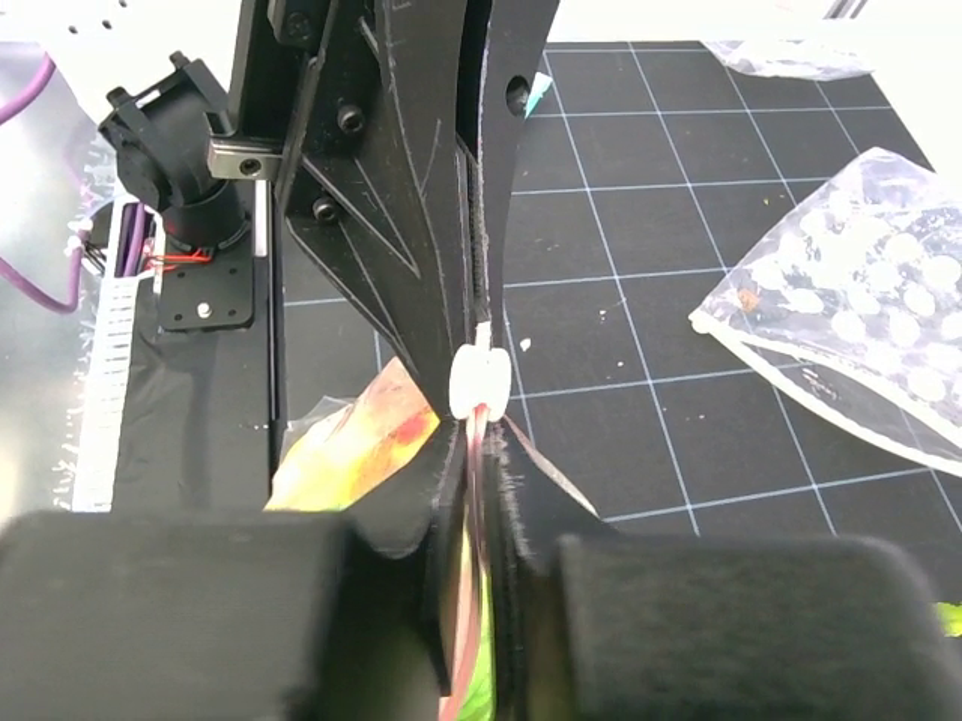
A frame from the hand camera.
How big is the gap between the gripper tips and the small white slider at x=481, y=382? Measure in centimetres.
The gap is 2.1 cm.
